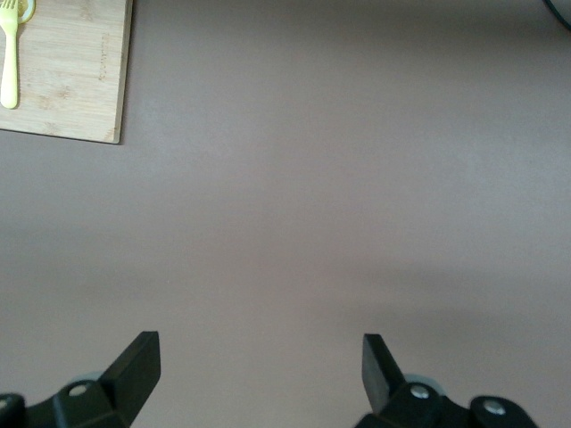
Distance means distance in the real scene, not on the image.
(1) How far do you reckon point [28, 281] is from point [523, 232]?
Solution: approximately 78.1 cm
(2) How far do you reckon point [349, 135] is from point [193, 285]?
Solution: approximately 33.5 cm
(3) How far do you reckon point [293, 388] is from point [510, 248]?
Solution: approximately 40.3 cm
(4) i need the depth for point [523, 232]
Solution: approximately 51.9 cm
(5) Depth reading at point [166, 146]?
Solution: approximately 52.7 cm
